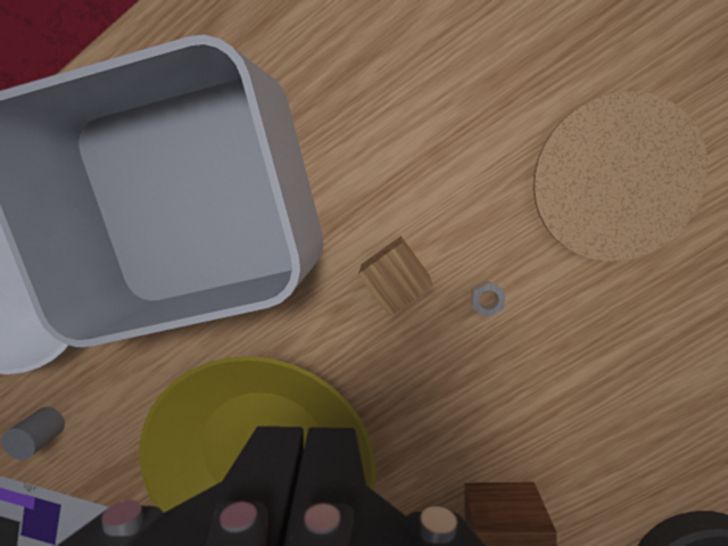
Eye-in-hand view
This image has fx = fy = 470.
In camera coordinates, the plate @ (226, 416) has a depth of 32 cm.
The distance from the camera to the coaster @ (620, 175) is 27 cm.
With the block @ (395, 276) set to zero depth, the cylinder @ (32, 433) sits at 4 cm.
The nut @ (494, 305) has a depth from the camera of 29 cm.
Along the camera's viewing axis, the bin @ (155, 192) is 29 cm out.
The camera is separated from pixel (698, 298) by 29 cm.
